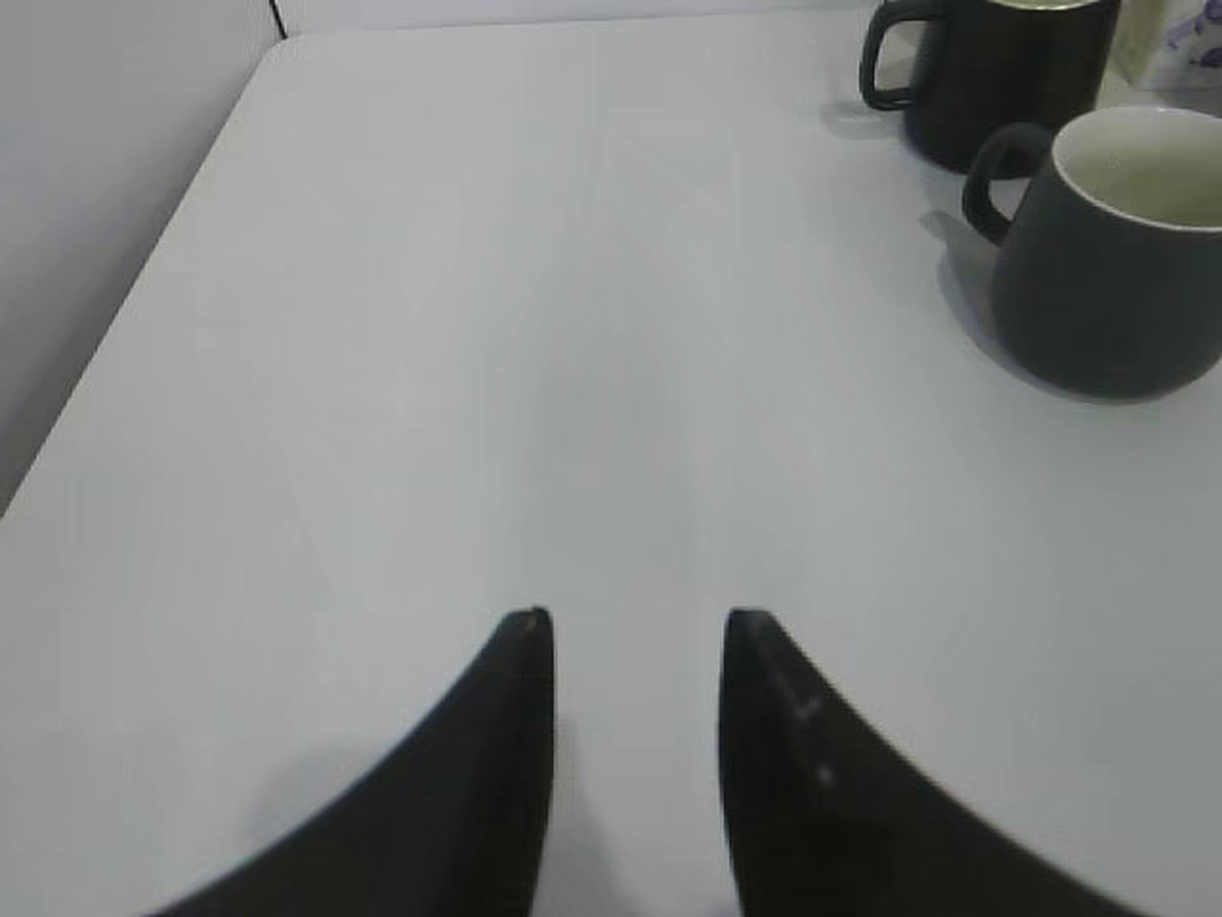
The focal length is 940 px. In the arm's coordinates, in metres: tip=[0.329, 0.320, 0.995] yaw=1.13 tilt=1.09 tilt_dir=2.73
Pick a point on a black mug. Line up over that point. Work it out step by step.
Black mug: at (1110, 262)
Where the gripper would land: below the picture
Offset right in the picture ≈ 0.160 m
Offset up in the picture ≈ 0.205 m
Picture right, in the arm's axes = (cos(yaw), sin(yaw)) = (cos(1.13), sin(1.13)) = (0.427, 0.904)
Picture up, in the arm's axes = (-sin(yaw), cos(yaw)) = (-0.904, 0.427)
Move = offset right * picture right + offset up * picture up = 0.160 * (0.427, 0.904) + 0.205 * (-0.904, 0.427) = (-0.117, 0.232) m
Target = tip + move = (0.329, 0.320) + (-0.117, 0.232) = (0.212, 0.552) m
Distance to move = sqrt((-0.117)^2 + 0.232^2) = 0.260 m
Lined up already (within 0.02 m)? 0.260 >= 0.02, so no
